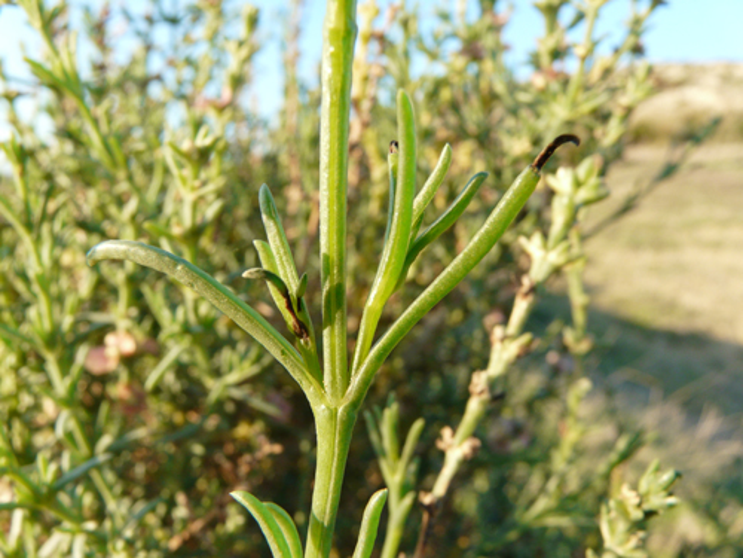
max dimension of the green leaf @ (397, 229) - 2.8 cm
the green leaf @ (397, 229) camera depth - 7.6 cm
